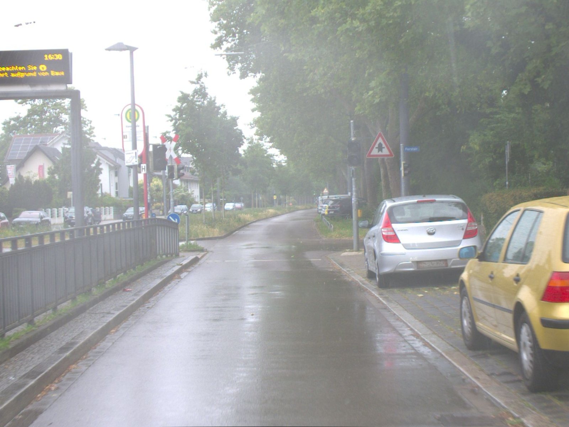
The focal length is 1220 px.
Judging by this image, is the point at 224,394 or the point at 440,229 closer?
the point at 224,394

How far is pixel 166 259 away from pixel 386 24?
22.6ft

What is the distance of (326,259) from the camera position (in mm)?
31608

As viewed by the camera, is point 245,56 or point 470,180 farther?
point 470,180

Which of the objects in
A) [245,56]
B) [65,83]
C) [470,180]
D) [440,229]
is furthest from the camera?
[470,180]

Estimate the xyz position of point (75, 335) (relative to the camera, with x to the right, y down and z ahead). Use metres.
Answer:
(-2.22, 1.29, 12.93)

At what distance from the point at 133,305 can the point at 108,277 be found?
3.52 ft

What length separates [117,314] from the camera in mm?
15505

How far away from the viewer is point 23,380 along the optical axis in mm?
9766

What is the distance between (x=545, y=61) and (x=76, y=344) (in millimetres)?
16166

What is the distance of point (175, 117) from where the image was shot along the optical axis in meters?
49.4

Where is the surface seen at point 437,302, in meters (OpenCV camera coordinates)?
(2.16, 1.25, 17.29)

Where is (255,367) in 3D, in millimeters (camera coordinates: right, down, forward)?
(-260, 1391, 11106)

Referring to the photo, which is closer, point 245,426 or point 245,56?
point 245,426

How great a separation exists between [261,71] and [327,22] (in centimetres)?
2889

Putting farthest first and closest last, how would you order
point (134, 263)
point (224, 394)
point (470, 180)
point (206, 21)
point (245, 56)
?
point (470, 180) > point (245, 56) > point (206, 21) > point (134, 263) > point (224, 394)

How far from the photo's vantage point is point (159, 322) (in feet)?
50.5

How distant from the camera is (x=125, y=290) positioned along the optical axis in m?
18.6

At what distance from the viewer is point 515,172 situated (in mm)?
50147

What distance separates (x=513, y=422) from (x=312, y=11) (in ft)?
70.8

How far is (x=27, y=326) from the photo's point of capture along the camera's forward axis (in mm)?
11812

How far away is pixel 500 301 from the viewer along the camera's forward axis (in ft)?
31.7

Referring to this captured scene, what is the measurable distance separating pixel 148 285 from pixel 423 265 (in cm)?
461
